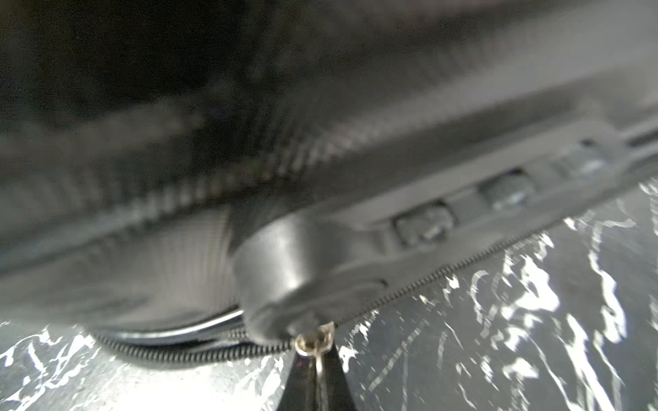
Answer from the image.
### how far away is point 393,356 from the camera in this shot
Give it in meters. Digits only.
0.166

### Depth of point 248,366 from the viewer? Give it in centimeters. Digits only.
16.2

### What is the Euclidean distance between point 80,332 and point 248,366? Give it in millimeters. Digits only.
132

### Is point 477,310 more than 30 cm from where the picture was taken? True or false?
False.

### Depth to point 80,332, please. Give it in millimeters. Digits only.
173

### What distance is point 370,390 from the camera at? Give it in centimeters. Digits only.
15.7

